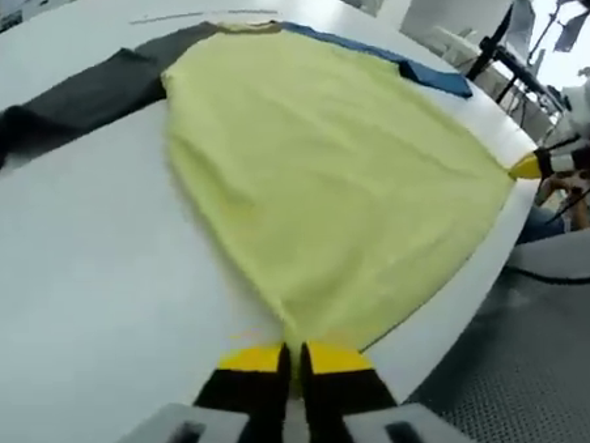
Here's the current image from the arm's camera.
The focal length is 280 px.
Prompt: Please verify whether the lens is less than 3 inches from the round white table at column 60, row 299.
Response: No.

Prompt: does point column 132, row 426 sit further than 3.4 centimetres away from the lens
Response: Yes.

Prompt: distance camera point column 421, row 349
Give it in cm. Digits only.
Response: 13.6

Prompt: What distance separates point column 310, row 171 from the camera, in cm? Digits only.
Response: 19.0

